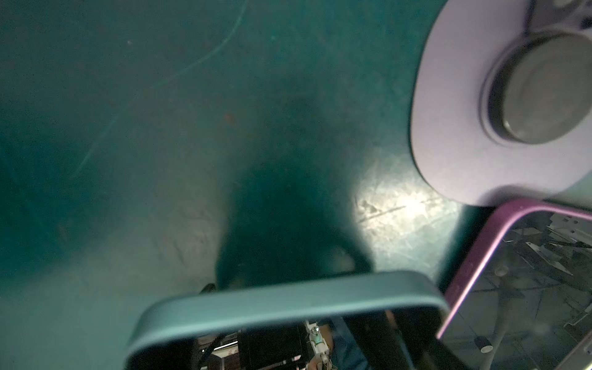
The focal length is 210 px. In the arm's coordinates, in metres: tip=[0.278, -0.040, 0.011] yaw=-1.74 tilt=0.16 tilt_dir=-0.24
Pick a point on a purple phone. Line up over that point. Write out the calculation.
Purple phone: pixel (519, 294)
Going straight down, the gripper lands at: (290, 284)
Offset right in the image ≈ 0.108 m
Offset up in the image ≈ -0.002 m
Image right, in the arm's axes = (cos(yaw), sin(yaw)) = (cos(-1.74), sin(-1.74)) = (-0.168, -0.986)
Image up, in the arm's axes = (-sin(yaw), cos(yaw)) = (0.986, -0.168)
Move = offset right · image right + offset up · image up = 0.108 · (-0.168, -0.986) + (-0.002) · (0.986, -0.168) = (-0.020, -0.106) m
Goal = tip + move = (0.278, -0.040) + (-0.020, -0.106) = (0.258, -0.146) m
Length of the move = √((-0.020)² + (-0.106)²) = 0.108 m
Lined up to begin with (within 0.02 m)? 0.108 ≥ 0.02, so no
